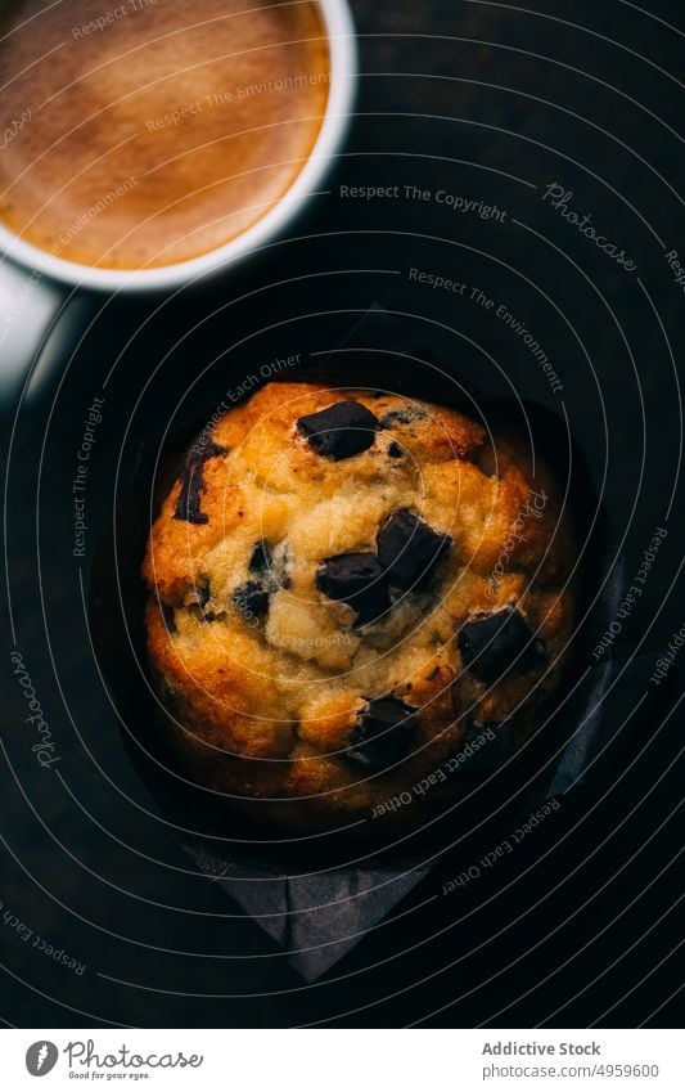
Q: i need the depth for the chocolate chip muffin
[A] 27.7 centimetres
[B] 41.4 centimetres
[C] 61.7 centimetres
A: A
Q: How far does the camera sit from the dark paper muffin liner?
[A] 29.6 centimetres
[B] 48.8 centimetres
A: A
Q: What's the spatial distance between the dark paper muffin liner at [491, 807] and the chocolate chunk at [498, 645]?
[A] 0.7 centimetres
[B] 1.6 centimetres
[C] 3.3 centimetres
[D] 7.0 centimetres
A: C
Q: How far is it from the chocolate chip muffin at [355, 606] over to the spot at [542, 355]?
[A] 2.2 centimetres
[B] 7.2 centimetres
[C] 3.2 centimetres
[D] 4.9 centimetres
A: B
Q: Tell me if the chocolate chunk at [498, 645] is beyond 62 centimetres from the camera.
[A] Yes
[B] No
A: B
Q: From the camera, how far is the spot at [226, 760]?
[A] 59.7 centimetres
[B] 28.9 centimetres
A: B
